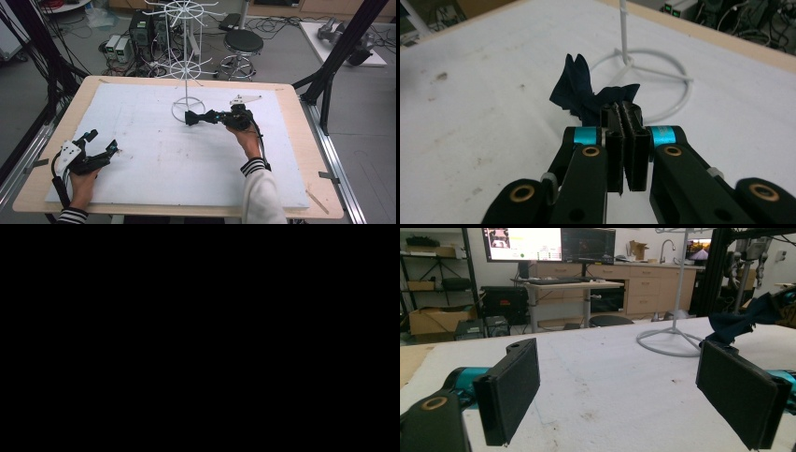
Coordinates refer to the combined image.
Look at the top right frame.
**Question:** With the fabric seen at (580,93) as zero, what's the depth of the spot at pixel (609,65)? A rough figure will do. Tell me briefly.
**Answer:** 5 inches more distance.

**Question:** Range to the spot at pixel (546,85)? A rough figure will do. Tell me briefly.
**Answer:** Depth: 11 inches.

**Question:** Answer this for the image: the spot at pixel (641,194) closer to the camera than the spot at pixel (653,16)?
**Answer:** yes

**Question:** Need the closer of the spot at pixel (723,30) and the spot at pixel (708,128) to the camera. Answer in a sentence.
**Answer:** Pretty sure it's the spot at pixel (708,128).

**Question:** From the camera, how far is the spot at pixel (558,96)? A rough figure will do. Tell me briefly.
**Answer:** 7 inches or so.

